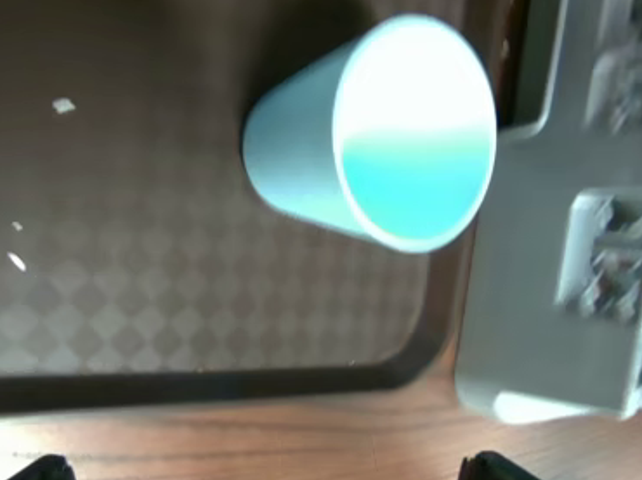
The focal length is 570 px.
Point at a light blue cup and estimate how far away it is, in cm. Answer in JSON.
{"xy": [370, 136], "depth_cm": 25.2}
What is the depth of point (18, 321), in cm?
21.6
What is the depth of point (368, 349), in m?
0.308
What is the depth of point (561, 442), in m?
0.423
